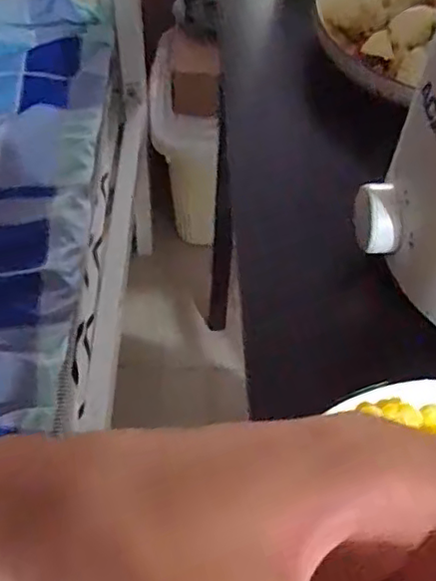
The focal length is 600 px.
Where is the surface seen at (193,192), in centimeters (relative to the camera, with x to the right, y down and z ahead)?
(-4.2, -16.9, 103.0)

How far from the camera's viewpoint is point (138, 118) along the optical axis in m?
0.93

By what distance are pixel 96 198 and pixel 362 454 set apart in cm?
62.1

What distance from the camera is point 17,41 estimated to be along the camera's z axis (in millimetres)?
777

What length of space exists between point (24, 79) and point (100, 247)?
0.23 metres

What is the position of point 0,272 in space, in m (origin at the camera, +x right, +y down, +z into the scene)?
(-0.219, -0.019, 0.614)

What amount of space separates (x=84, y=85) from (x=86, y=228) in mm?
211

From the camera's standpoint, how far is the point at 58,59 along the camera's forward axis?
2.532 ft

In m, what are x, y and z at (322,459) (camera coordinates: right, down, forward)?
(0.022, 0.035, 0.128)

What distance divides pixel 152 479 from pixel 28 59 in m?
0.76

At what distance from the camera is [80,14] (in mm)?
779

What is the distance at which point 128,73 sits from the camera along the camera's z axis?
34.33 inches

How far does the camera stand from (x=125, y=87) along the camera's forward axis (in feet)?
2.92

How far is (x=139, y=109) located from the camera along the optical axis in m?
0.93

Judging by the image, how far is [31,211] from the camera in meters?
0.65

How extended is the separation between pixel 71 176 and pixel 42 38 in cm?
24.1

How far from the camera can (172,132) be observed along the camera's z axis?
98.4 cm
